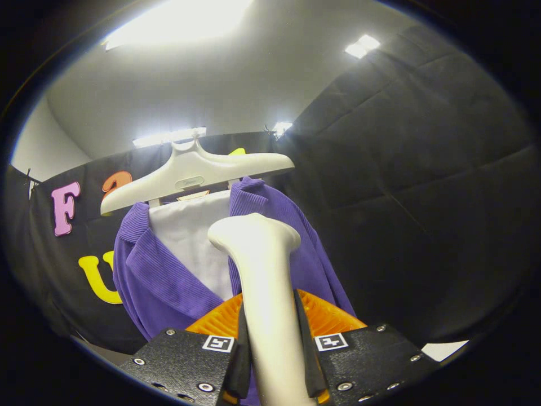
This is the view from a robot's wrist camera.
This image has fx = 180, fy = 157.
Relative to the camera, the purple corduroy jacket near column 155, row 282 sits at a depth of 0.19 metres.
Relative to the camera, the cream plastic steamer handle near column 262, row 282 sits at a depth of 0.12 metres.
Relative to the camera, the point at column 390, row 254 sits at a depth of 0.54 metres.
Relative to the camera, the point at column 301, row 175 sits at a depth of 1.00 metres.
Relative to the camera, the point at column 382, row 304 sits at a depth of 0.54 metres.
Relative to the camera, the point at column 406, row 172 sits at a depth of 0.47 metres.
